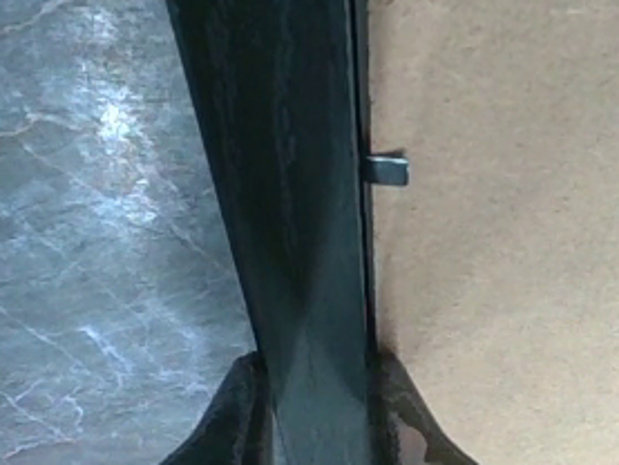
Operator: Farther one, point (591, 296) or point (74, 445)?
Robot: Point (74, 445)
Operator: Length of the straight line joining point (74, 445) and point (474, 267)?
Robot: 9.7 centimeters
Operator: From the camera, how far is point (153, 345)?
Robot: 15.9 centimeters
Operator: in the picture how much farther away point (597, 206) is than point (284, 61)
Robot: 3.1 centimeters
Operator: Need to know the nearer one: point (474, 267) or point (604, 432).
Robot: Point (474, 267)
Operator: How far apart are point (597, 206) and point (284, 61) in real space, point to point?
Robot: 5.3 centimeters
